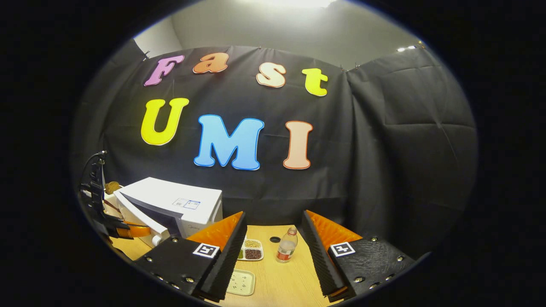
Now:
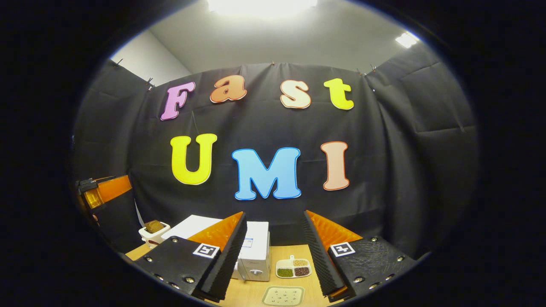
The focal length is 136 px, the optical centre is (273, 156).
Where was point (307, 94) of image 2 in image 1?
[283, 77]
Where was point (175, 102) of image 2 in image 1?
[161, 71]
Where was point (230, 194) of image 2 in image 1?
[189, 158]
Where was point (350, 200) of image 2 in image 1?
[310, 183]
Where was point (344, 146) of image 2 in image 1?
[310, 127]
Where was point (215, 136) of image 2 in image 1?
[187, 101]
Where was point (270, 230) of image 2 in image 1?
[223, 200]
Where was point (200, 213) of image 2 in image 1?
[158, 176]
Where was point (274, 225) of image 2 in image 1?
[229, 198]
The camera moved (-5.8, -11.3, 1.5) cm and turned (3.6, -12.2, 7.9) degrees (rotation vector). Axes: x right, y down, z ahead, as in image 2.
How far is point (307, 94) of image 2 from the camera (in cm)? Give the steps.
Match in image 1: (283, 77)
Lens distortion: too large to triangulate
Depth by eye ~ 69.2 cm
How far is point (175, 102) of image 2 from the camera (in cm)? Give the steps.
Match in image 1: (161, 71)
Lens distortion: too large to triangulate
Depth by eye ~ 64.6 cm
